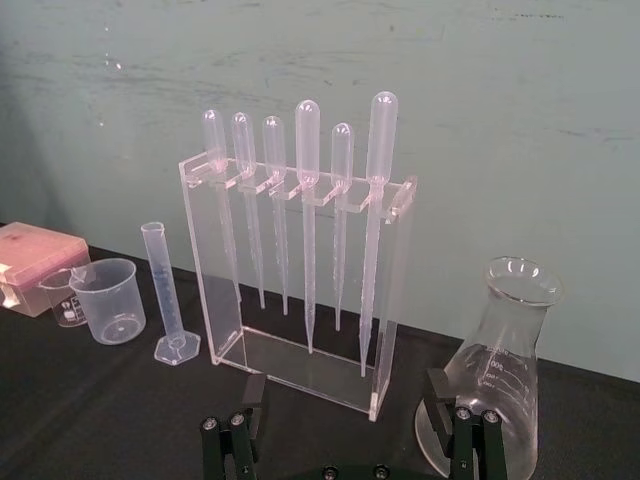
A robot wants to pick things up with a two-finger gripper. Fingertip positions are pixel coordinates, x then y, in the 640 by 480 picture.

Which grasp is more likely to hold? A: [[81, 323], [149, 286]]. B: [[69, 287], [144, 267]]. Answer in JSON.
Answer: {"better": "A", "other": "slips"}

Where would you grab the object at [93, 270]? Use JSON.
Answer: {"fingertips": [[66, 313], [152, 285]]}

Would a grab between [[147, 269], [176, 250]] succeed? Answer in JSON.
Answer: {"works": true}

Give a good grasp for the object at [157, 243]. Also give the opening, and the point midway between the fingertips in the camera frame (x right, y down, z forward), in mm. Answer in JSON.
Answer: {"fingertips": [[128, 276], [187, 243]], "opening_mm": 59, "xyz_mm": [-136, 10, 324]}

